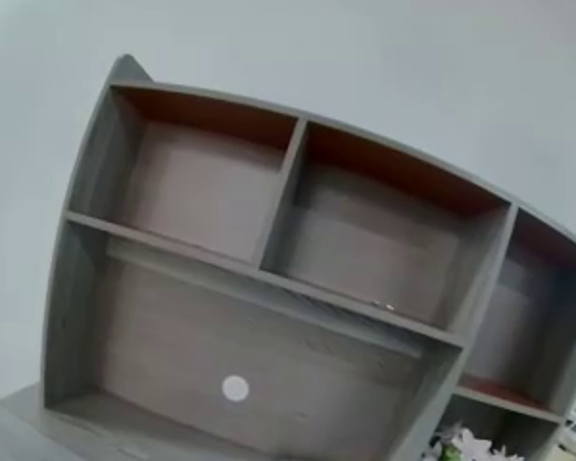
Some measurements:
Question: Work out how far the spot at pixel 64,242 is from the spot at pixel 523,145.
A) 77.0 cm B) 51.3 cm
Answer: A) 77.0 cm

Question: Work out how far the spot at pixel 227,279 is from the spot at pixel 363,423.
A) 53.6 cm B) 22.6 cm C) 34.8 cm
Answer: C) 34.8 cm

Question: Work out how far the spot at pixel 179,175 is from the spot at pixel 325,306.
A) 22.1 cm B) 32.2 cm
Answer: B) 32.2 cm

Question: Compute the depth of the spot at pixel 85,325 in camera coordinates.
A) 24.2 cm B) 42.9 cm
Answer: B) 42.9 cm

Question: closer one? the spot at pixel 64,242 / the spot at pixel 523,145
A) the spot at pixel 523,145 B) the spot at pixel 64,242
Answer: B) the spot at pixel 64,242

